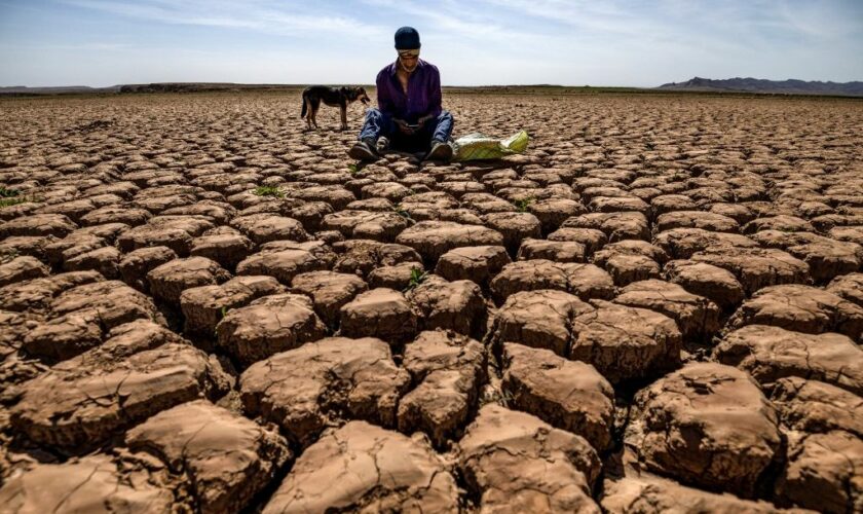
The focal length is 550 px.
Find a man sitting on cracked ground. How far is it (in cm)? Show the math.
Position in the image: (407, 108)
Opposite edges: (402, 150), (415, 29)
Apparent size = √((415 - 402)² + (150 - 29)²) = 122 px
Real size ≈ 88.0 cm
Distance = focal length × real size / apparent size = 550 × 88.0 / 122 = 396.7 cm
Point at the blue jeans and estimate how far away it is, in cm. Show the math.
Position in the image: (405, 140)
Opposite edges: (362, 130), (451, 133)
Apparent size = √((451 - 362)² + (133 - 130)²) = 89 px
Real size ≈ 65.4 cm
Distance = focal length × real size / apparent size = 550 × 65.4 / 89 = 404.2 cm
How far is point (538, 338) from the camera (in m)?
1.732
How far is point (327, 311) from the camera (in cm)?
187.0
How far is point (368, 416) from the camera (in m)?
1.530
